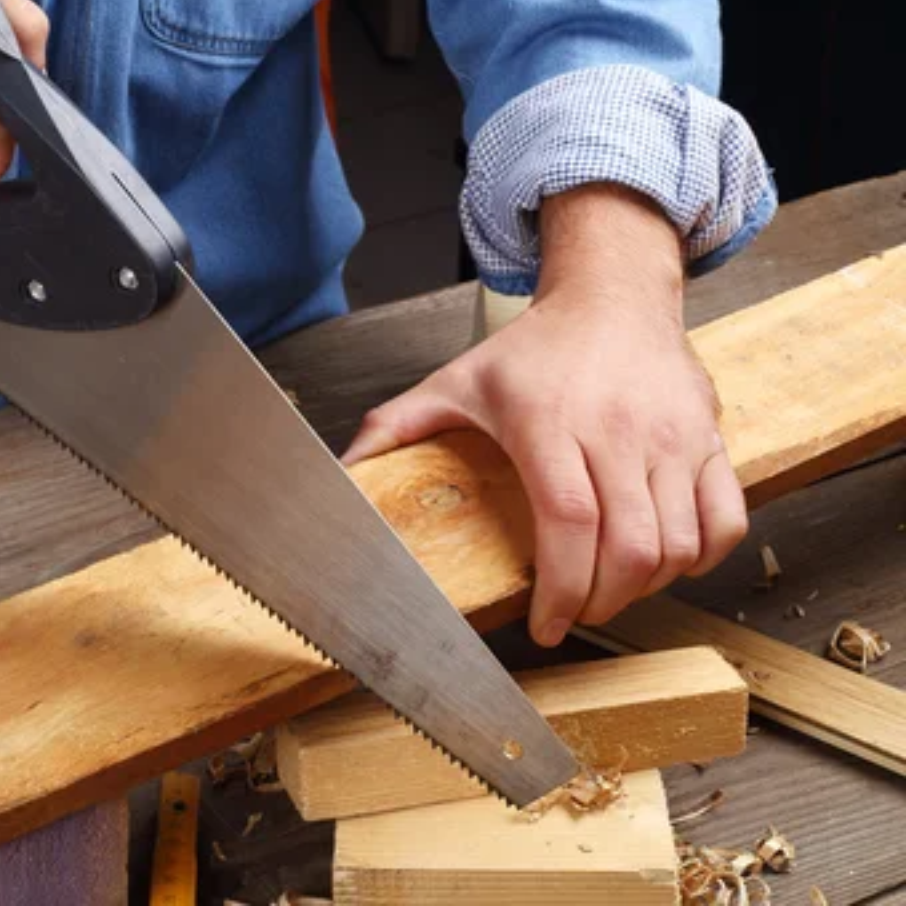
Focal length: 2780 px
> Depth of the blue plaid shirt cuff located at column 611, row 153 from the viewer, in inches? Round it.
47 in
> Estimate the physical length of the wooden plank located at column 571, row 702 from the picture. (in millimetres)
180 mm
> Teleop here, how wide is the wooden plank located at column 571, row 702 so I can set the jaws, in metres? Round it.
0.05 m
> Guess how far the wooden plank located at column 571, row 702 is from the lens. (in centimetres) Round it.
109 cm
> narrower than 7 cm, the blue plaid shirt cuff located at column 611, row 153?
no
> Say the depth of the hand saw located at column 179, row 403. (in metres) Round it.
1.06 m
